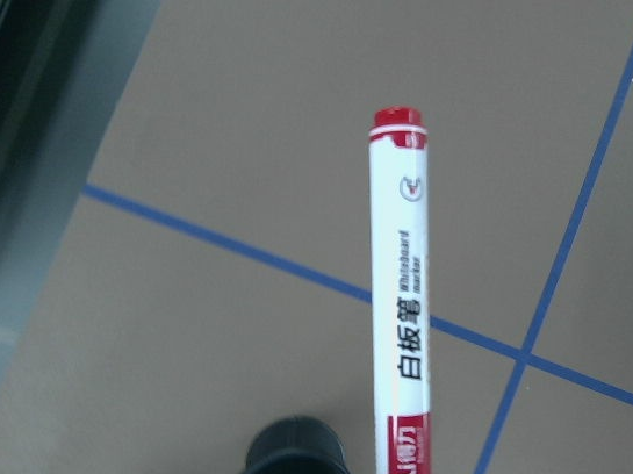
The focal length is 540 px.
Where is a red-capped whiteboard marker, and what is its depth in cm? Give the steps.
Position in the image: (400, 198)
Edges: (372, 332), (428, 331)
Span in the image = √((428 − 372)² + (332 − 331)²) = 56 px
Physical span ≈ 1.5 cm
Depth = focal length × physical span ÷ span in the image = 540 × 1.5 ÷ 56 = 14.5 cm
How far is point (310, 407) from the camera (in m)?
0.47
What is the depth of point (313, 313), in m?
0.47
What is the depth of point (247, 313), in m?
0.46
